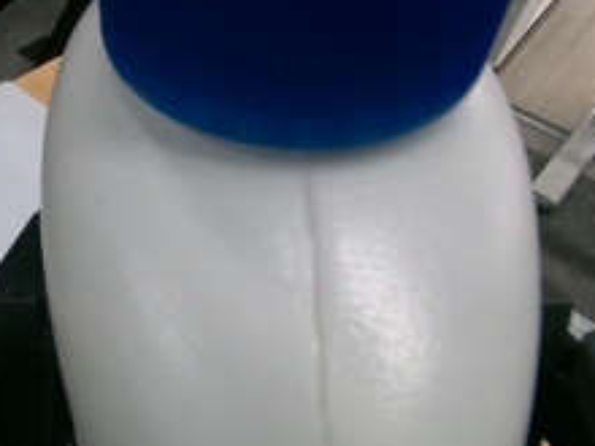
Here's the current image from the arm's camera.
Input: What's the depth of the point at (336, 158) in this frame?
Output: 7.0cm
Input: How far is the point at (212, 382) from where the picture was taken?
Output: 6.1cm
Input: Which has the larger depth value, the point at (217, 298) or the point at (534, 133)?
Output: the point at (534, 133)
